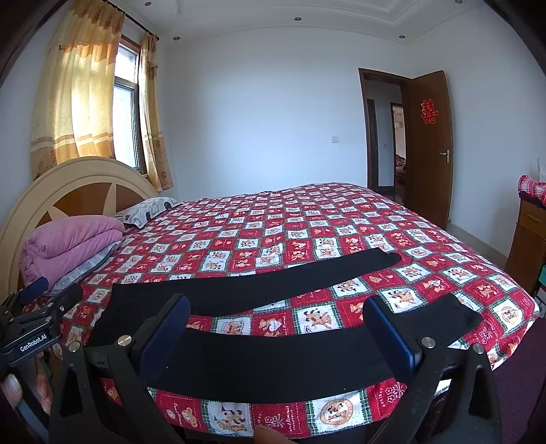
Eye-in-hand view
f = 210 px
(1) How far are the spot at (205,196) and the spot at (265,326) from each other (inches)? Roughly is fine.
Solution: 96
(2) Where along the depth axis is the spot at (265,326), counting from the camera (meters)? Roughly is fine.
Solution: 0.40
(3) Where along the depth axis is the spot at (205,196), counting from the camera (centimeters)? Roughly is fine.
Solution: 258
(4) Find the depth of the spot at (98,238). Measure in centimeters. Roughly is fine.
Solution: 70
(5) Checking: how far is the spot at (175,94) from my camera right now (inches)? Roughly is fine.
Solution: 80
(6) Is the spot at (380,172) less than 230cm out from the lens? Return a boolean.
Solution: False
